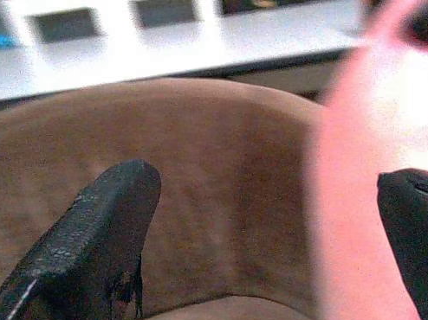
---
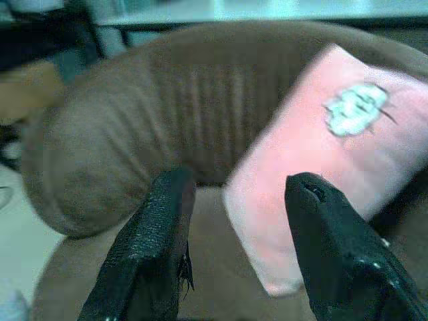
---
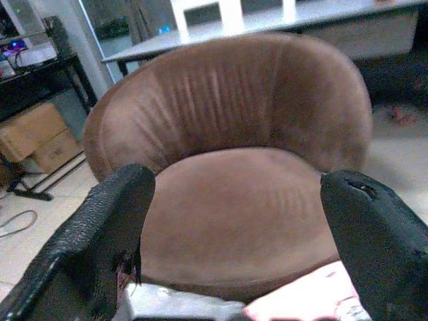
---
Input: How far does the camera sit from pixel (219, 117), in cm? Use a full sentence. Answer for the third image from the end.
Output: The distance from the camera to pixel (219, 117) is 55 cm.
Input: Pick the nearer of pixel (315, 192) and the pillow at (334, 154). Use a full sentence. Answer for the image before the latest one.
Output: Comparing pixel (315, 192) with the pillow at (334, 154), the nearer to the camera is pixel (315, 192).
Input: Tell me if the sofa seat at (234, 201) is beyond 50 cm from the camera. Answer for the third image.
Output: yes
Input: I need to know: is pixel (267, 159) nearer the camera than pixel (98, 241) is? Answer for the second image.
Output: yes
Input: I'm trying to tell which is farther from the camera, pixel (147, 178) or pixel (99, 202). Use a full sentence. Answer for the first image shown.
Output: From the camera's viewpoint, the farther of pixel (147, 178) and pixel (99, 202) is pixel (147, 178).
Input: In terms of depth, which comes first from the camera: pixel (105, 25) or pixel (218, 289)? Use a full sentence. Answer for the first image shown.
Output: Of pixel (218, 289) and pixel (105, 25), the one nearer the lens is pixel (218, 289).
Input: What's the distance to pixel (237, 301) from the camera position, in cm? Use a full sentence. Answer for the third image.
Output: Pixel (237, 301) sits 59 cm from the camera.
